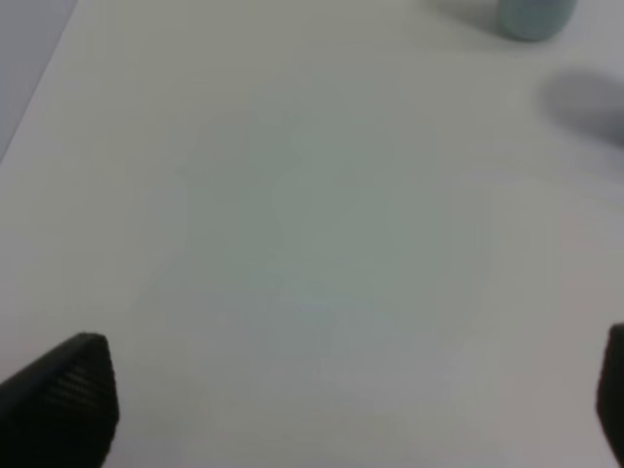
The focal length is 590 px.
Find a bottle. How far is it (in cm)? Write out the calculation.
Location: (529, 19)
Edges: (498, 20), (568, 20)
Span in the image = 568 - 498 = 70 px
Actual span ≈ 5.5 cm
Depth = focal length * actual span / span in the image = 590 * 5.5 / 70 = 46.4 cm
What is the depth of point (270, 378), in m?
0.335
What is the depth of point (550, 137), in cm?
44.4
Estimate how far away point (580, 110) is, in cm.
46.0
